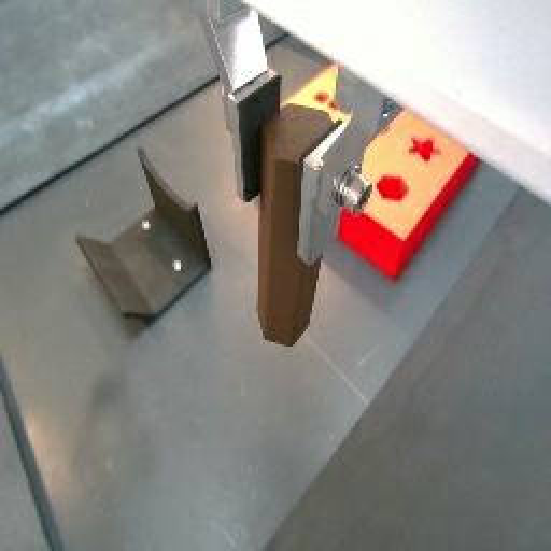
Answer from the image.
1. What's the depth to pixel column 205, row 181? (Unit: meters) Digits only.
0.479
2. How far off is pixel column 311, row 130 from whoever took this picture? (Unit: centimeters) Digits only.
13.4
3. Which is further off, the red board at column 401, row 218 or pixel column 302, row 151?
red board at column 401, row 218
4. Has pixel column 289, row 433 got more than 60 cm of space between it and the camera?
nope
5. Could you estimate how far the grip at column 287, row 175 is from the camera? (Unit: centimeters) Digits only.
12.7
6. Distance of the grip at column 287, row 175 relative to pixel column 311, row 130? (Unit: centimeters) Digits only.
1.9
